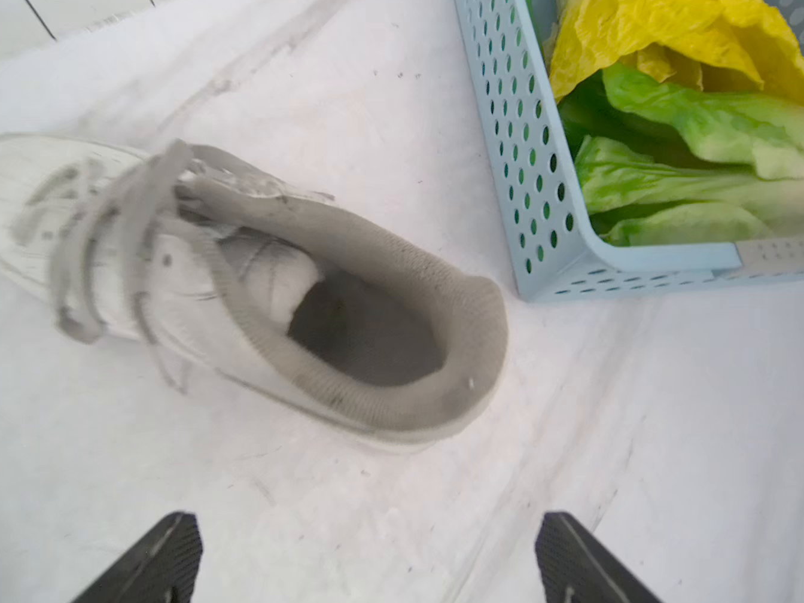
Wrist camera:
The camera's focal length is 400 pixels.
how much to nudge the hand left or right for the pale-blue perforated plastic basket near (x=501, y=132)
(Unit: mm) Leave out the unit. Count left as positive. -80
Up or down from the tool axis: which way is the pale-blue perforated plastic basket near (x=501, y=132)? up
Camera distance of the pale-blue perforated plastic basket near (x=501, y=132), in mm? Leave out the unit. 247
